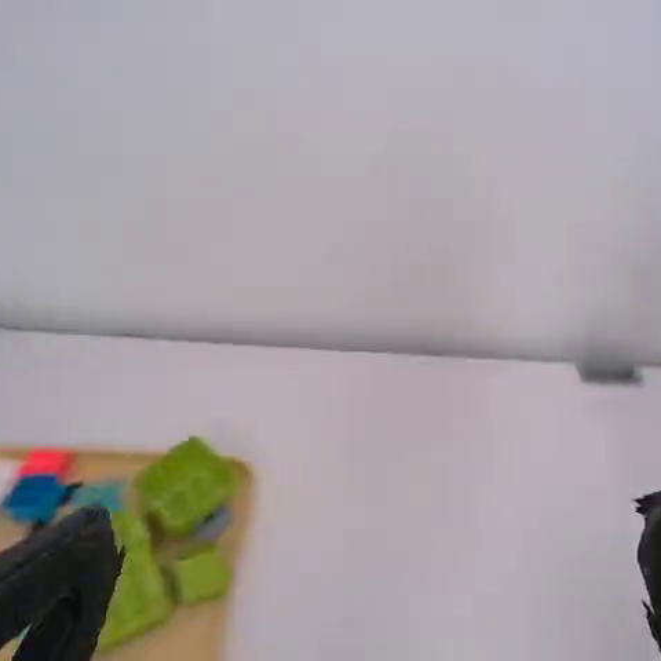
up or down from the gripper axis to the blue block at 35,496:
down
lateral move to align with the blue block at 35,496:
0.276m left
